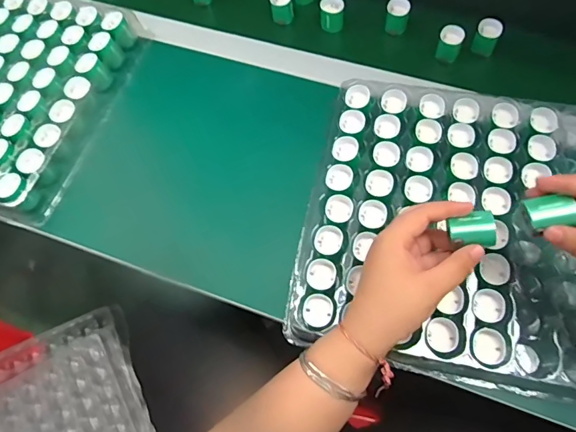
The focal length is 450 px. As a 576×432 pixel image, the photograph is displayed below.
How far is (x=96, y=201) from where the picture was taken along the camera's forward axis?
0.59m

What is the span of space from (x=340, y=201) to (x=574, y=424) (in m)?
0.30

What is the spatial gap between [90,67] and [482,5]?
2.329 ft

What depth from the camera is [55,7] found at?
617 mm

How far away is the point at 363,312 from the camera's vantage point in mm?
359

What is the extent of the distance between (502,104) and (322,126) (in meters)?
0.22

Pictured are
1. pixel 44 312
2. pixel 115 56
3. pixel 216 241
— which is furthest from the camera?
pixel 44 312

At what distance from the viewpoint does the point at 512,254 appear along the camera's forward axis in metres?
0.43

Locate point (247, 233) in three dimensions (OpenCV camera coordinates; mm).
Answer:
(-57, 25, 662)

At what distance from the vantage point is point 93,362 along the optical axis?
0.84 metres

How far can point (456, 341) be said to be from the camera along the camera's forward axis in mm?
405

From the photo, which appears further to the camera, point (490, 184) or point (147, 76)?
point (147, 76)

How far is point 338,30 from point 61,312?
1107mm

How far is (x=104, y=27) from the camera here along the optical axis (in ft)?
1.96

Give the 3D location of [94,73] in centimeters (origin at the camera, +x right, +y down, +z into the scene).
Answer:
(-24.2, -17.9, 57.4)

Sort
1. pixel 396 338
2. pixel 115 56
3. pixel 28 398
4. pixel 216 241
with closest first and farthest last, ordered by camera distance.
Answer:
pixel 396 338, pixel 115 56, pixel 216 241, pixel 28 398

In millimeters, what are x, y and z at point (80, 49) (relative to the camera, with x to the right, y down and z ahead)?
(-265, -214, 586)

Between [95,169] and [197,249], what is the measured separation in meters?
0.17

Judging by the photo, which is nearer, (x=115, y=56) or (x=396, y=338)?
(x=396, y=338)

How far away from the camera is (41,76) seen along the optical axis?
0.57m

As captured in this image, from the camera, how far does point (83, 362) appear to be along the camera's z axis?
32.98 inches

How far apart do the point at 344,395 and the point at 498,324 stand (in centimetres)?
16.5

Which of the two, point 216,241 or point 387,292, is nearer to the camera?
point 387,292
